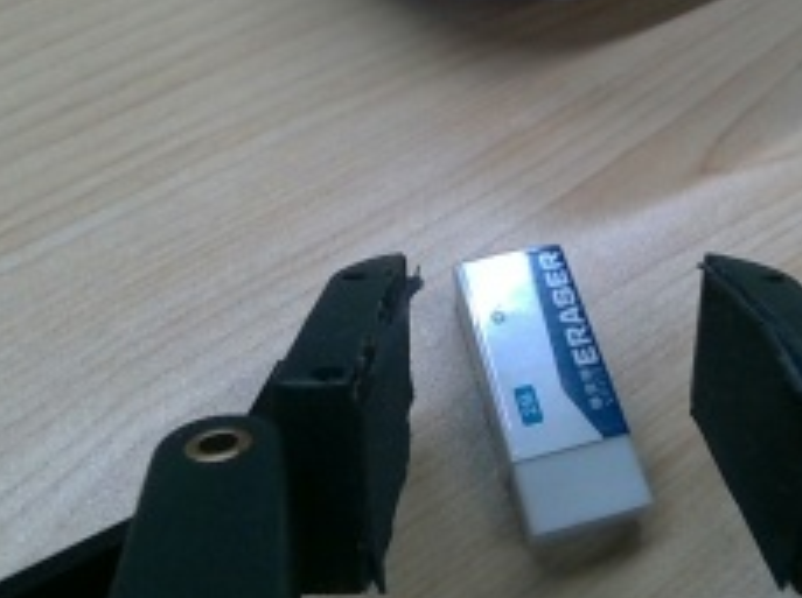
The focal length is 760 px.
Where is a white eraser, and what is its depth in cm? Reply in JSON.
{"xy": [551, 386], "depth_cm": 10.9}
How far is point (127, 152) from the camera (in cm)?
14.4
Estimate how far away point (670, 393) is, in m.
0.12
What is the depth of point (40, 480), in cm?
11.2
